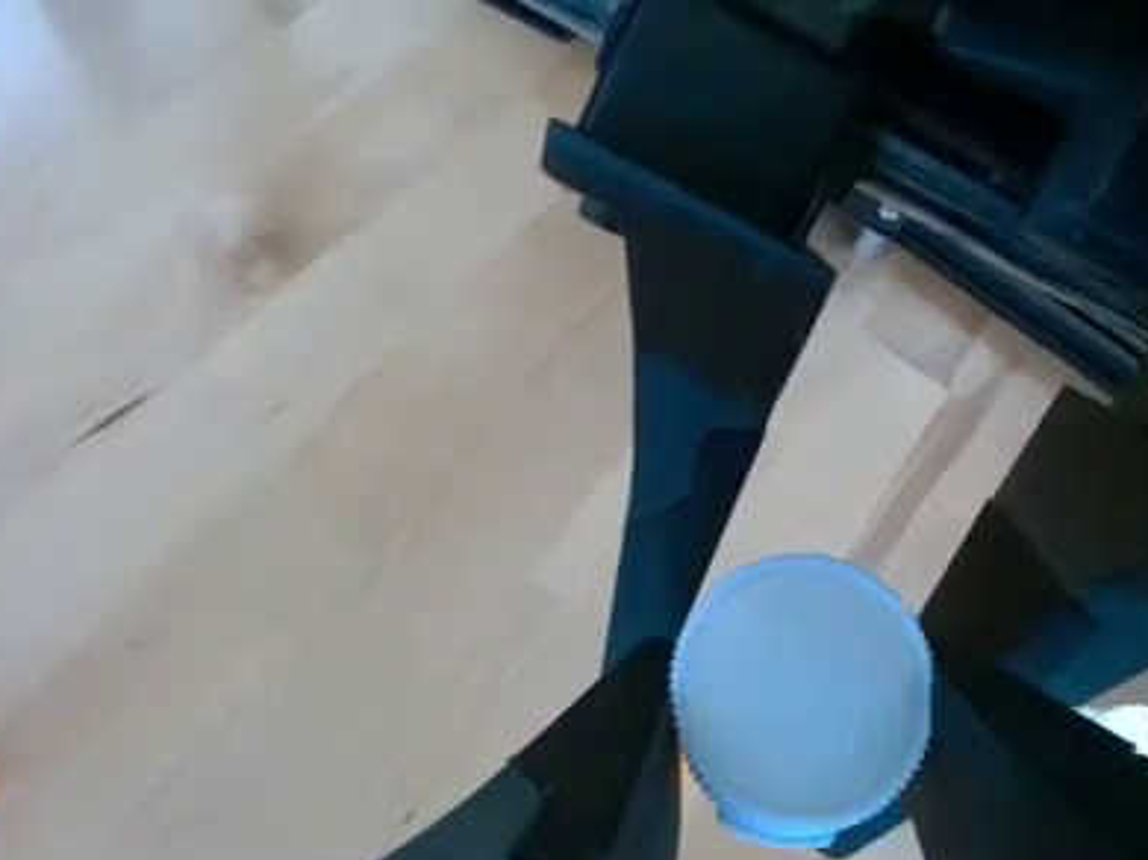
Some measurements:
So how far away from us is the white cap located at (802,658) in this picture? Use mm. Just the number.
93
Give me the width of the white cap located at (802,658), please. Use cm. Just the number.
2.5
